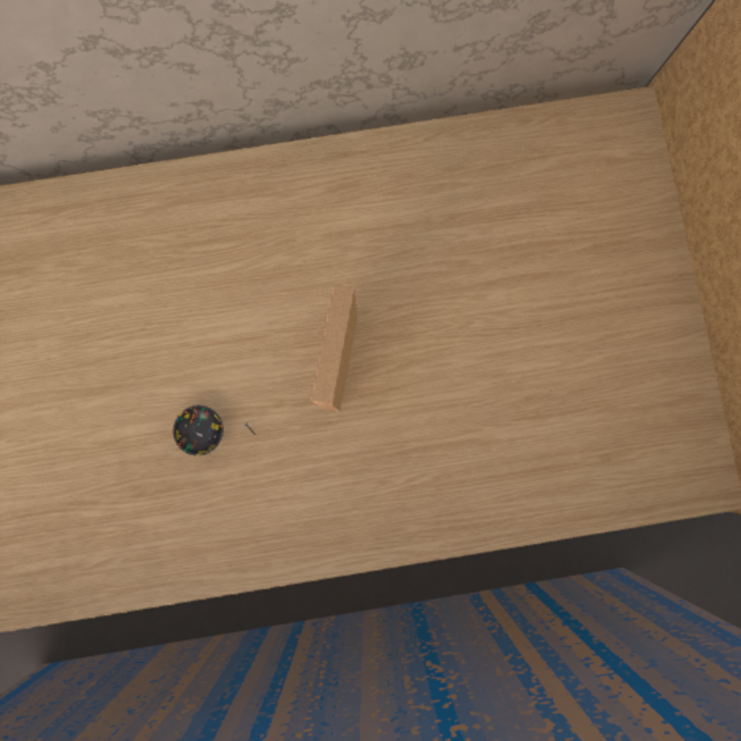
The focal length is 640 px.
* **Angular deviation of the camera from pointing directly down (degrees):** 6°
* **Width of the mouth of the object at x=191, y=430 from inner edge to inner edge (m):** 0.076m
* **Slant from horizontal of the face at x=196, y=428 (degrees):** 2°
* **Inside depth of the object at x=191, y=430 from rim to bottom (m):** 0.018m
